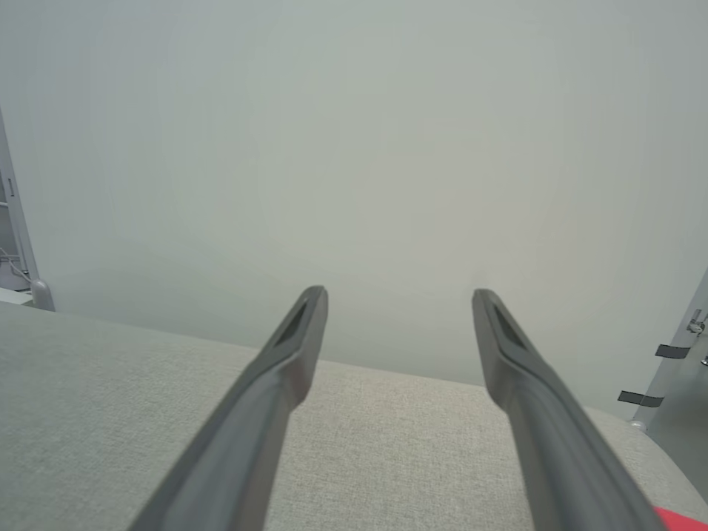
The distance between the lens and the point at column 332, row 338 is 26 inches.
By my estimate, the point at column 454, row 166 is 20 inches from the camera.
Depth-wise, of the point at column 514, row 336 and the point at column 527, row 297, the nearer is the point at column 514, row 336.
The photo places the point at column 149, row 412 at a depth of 13 inches.
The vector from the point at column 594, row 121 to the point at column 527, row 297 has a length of 10 inches.
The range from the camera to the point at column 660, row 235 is 18 inches.
